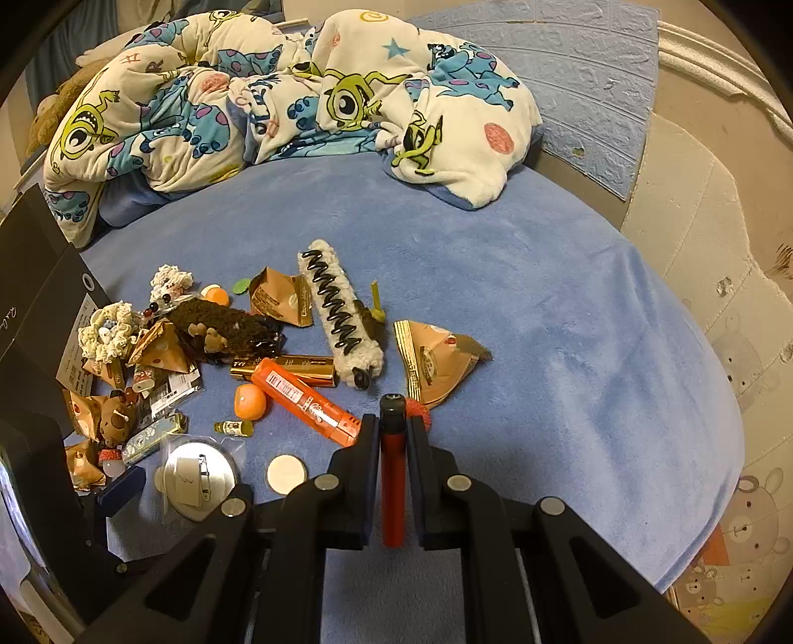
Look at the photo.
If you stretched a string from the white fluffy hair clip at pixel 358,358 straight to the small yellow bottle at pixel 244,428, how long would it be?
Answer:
8.9 cm
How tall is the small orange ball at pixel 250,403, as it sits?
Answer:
2.0 cm
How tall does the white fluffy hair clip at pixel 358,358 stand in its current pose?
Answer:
3.8 cm
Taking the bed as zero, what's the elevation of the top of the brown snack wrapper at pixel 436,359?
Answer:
3.9 cm
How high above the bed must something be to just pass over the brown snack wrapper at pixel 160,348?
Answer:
5.5 cm
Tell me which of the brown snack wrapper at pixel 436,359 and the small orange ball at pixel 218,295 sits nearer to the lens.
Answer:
the brown snack wrapper
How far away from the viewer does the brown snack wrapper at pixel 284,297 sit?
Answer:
22.1 cm
